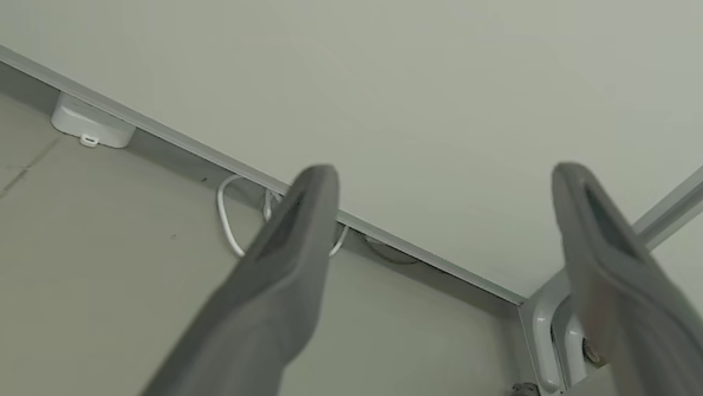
Depth comparison between the spot at x=53, y=257 and the spot at x=436, y=260: which is farther? Use a full sentence.
=> When the spot at x=53, y=257 and the spot at x=436, y=260 are compared by camera distance, the farther is the spot at x=436, y=260.
What's the camera depth reading for the spot at x=479, y=255? Use a full sentence.
=> The camera sees the spot at x=479, y=255 at a depth of 90 cm.
Work out which of the spot at x=78, y=209 and the spot at x=238, y=364 is closer to the camera. Use a full sentence.
=> Checking the spot at x=78, y=209 against the spot at x=238, y=364, the one with less depth is the spot at x=238, y=364.
Give me the depth of the spot at x=60, y=279. Use a full sentence.
=> The spot at x=60, y=279 lies at roughly 67 cm from the camera.
Would the spot at x=511, y=102 be more than 43 cm from the camera in this shot?
=> yes
